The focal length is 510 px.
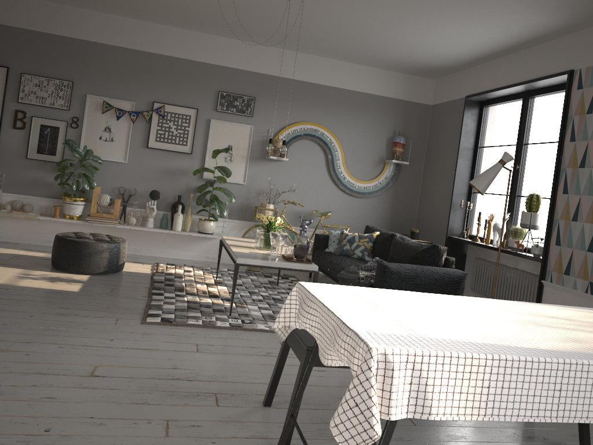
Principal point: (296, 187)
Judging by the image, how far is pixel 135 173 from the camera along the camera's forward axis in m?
6.64

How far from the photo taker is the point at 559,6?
4.38 metres

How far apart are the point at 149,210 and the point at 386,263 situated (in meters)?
3.30

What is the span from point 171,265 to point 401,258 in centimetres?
275

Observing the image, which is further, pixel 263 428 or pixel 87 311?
pixel 87 311

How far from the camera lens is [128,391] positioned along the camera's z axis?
2649 millimetres

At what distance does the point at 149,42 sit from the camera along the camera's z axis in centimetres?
662

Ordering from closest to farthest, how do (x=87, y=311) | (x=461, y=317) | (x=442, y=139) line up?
(x=461, y=317) → (x=87, y=311) → (x=442, y=139)

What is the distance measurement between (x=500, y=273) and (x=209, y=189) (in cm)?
376

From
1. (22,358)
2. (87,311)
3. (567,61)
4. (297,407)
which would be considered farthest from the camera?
(567,61)

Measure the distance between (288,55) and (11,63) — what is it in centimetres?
347

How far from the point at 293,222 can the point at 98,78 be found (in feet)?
10.4

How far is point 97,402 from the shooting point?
249cm

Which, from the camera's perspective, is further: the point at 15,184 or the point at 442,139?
the point at 442,139

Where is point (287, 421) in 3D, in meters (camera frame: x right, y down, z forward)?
(-0.04, 0.94, 2.07)

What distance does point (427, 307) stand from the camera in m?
1.93

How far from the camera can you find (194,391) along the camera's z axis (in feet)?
9.05

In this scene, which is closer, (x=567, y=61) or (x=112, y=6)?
(x=567, y=61)

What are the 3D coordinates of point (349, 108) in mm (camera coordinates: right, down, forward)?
(754, -1120, 7286)

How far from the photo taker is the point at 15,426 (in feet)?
7.11

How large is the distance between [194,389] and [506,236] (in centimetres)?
428

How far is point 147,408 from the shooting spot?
2497mm

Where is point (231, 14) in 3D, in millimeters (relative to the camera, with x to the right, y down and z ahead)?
(-733, -1965, 5813)
